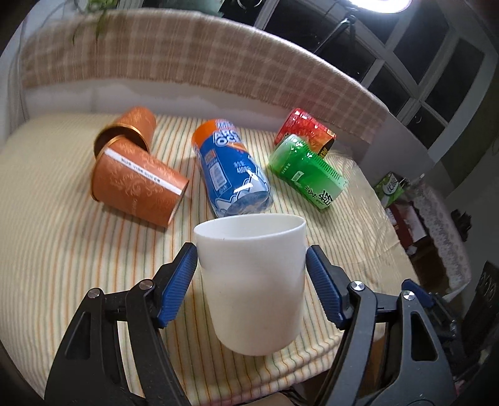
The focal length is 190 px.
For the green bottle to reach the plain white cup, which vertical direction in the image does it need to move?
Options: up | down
down
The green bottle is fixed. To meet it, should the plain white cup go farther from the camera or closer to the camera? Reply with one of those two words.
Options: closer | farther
farther
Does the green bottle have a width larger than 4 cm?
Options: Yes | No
Yes
